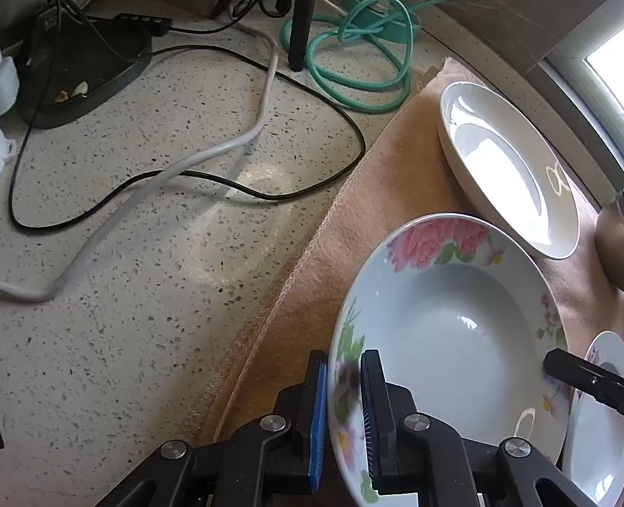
the depth at point 89,251?
Answer: 0.149 metres
Point 137,244 — depth?
Answer: 0.171 metres
Determine whether point 189,146 is located at a distance greater than 0.1 metres from the camera. (Y/N)
Answer: Y
Judging from the image, how far is point 158,255 from point 189,146?
Answer: 0.081 metres
